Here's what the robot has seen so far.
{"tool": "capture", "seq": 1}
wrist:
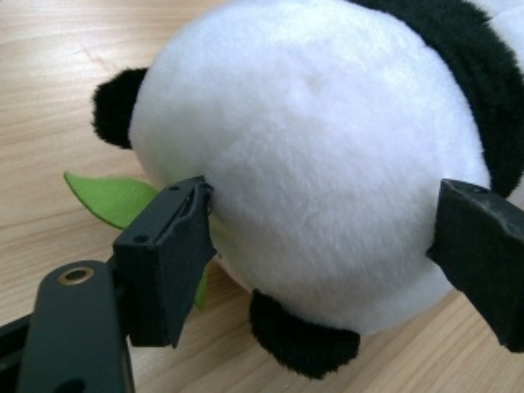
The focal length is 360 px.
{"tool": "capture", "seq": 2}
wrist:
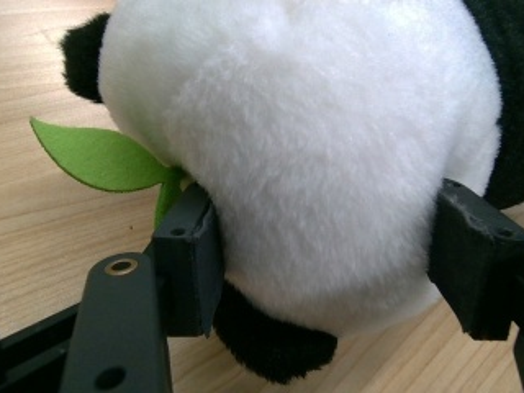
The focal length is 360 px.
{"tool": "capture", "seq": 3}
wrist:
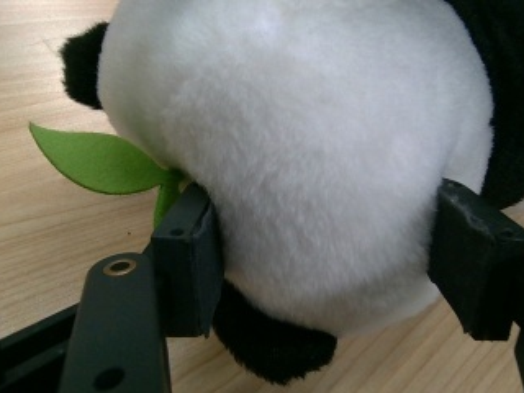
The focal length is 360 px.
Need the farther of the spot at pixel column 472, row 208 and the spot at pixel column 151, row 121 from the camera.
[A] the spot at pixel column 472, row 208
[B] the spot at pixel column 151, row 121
[B] the spot at pixel column 151, row 121
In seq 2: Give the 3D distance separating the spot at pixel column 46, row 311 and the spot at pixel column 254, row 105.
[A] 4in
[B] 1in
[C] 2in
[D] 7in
[A] 4in
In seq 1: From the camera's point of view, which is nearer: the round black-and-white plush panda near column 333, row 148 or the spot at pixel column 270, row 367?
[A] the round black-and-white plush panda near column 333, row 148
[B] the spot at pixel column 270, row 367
[A] the round black-and-white plush panda near column 333, row 148
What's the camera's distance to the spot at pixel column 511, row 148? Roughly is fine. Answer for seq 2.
5in
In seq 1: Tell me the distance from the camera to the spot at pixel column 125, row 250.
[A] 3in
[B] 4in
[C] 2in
[A] 3in
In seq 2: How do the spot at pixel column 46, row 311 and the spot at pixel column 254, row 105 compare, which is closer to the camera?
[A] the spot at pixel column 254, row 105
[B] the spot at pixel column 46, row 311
[A] the spot at pixel column 254, row 105
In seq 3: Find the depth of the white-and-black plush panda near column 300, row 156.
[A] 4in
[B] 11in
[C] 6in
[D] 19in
[A] 4in
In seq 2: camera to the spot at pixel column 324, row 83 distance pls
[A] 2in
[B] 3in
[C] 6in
[B] 3in
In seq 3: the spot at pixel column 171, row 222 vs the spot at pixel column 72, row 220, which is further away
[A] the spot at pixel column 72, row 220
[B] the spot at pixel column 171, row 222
[A] the spot at pixel column 72, row 220
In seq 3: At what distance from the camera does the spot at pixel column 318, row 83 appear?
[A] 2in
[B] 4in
[B] 4in
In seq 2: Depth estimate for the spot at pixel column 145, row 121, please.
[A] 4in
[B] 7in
[A] 4in
